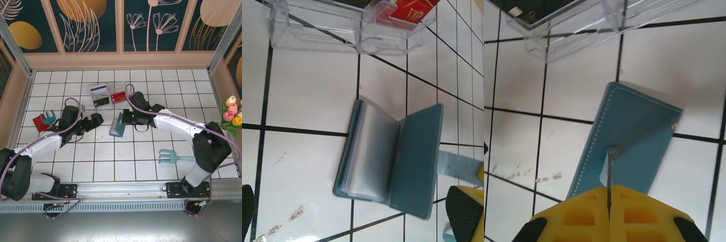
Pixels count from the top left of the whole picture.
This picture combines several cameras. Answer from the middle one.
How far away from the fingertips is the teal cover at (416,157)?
about 4.9 in
